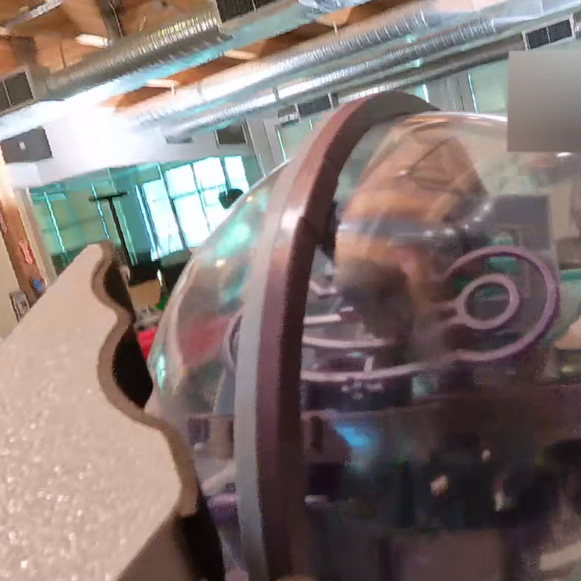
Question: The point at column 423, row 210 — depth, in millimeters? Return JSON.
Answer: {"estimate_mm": 128}

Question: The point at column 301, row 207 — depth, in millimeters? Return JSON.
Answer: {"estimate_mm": 118}

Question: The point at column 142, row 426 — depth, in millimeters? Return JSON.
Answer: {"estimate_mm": 87}

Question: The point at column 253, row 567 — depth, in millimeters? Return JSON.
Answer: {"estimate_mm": 105}

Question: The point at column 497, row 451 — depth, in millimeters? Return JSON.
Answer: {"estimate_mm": 113}

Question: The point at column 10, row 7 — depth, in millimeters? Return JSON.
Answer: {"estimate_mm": 5244}

